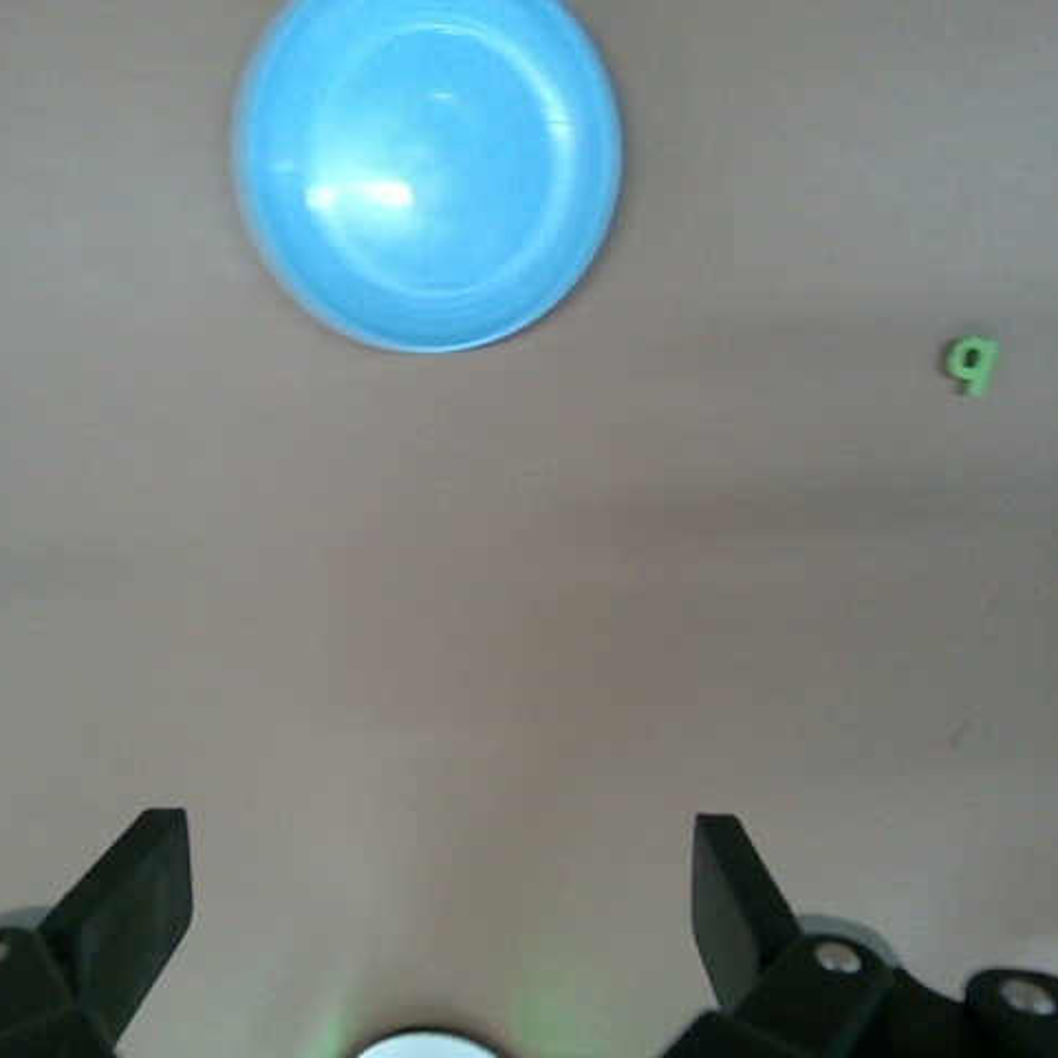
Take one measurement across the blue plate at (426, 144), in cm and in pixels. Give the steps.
Actual size ≈ 20.5 cm
Opposite edges: (234, 176), (618, 176)
Size in the image = 618 − 234 = 384 px
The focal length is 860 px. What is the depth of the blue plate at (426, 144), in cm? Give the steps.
Depth = focal length × actual size / size in the image = 860 × 20.5 / 384 = 45.9 cm
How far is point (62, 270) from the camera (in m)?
0.50
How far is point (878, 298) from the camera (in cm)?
49.1
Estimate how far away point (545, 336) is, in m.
0.50
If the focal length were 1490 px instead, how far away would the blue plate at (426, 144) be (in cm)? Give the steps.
Depth = focal length × actual size / size in the image = 1490 × 20.5 / 384 = 79.5 cm
